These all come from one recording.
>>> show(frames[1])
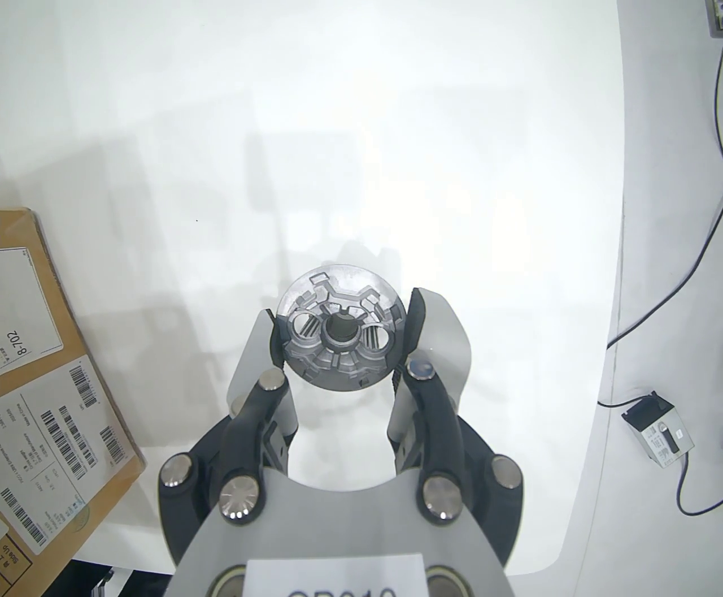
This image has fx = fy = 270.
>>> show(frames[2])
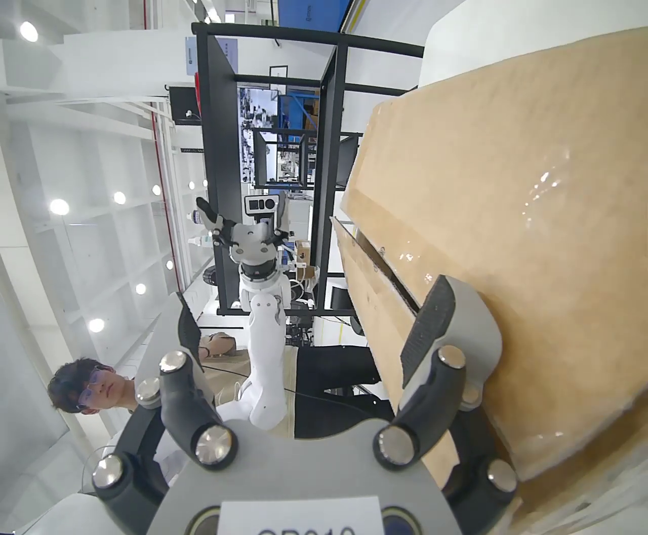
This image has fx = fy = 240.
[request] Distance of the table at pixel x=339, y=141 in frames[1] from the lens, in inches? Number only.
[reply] 6.0
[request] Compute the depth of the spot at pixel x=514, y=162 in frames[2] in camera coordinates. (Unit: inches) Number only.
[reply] 3.5
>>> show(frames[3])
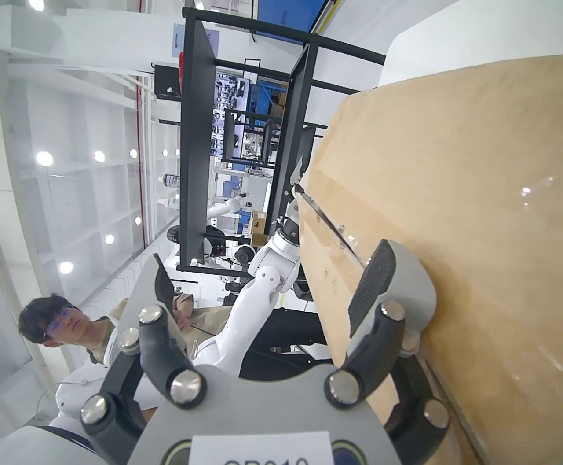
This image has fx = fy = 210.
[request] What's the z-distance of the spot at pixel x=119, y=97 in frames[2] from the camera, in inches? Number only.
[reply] 104.1
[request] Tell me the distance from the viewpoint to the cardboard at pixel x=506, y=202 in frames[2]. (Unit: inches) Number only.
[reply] 3.6
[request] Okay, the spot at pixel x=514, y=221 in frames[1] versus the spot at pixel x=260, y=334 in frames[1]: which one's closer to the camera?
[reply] spot at pixel x=260, y=334 in frames[1]
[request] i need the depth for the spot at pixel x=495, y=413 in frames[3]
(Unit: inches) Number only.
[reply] 2.5
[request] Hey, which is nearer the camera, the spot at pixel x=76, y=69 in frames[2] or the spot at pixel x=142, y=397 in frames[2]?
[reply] spot at pixel x=142, y=397 in frames[2]
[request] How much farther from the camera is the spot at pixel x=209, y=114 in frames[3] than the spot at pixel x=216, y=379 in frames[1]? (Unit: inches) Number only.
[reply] 22.4
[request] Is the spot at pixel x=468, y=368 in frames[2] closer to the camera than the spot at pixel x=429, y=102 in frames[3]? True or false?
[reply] True.
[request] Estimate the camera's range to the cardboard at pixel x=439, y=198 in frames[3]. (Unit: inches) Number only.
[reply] 3.8
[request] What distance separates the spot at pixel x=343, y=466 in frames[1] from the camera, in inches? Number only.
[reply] 8.8
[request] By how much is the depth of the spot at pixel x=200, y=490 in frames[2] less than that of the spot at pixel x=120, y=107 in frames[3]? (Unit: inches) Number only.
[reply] 158.3
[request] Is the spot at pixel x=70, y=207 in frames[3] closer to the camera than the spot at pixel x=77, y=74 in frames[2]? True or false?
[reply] False.
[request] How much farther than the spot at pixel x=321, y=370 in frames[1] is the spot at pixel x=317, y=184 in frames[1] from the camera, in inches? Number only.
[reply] 1.7
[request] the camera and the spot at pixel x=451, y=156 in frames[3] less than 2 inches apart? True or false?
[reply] False.
